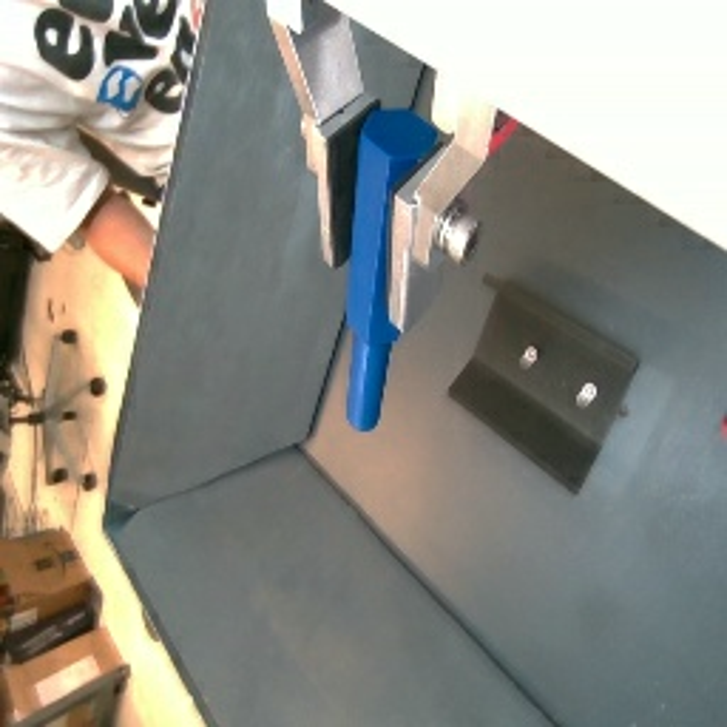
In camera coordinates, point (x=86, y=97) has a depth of 65 cm.
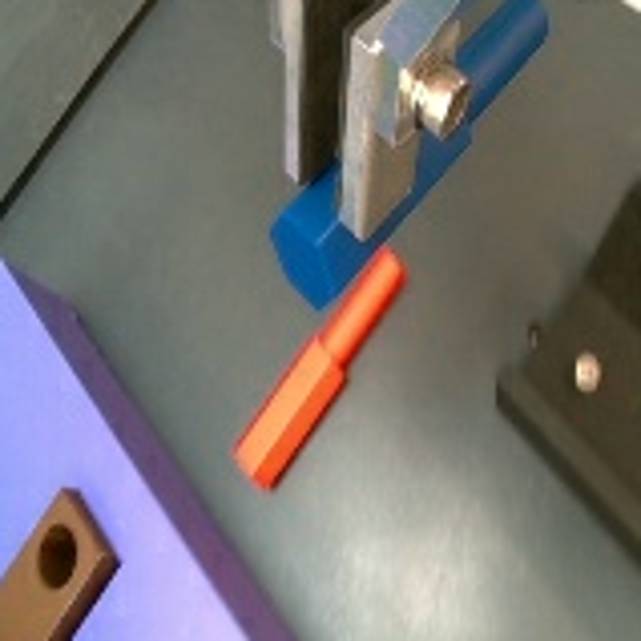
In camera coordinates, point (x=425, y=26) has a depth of 11 cm.
